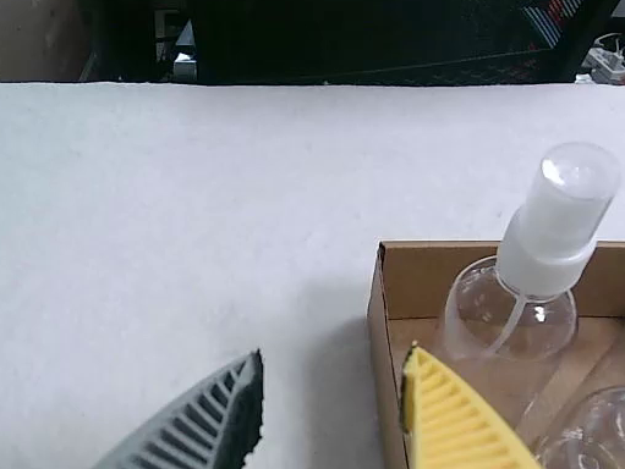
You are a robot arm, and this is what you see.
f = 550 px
By my estimate, the spot at pixel <108, 130> is 408 millimetres from the camera.
Seen from the camera, the spot at pixel <256, 233> lies at a depth of 333 millimetres.
The camera depth at the spot at pixel <602, 425> is 168 millimetres.
The camera sees the spot at pixel <327, 143> at a depth of 402 millimetres.
The estimated depth of the spot at pixel <559, 385> from the camera is 274 millimetres.
The z-distance from the camera to the spot at pixel <588, 189> is 136 millimetres.
Measured from the camera, the spot at pixel <201, 362> is 268 millimetres away.
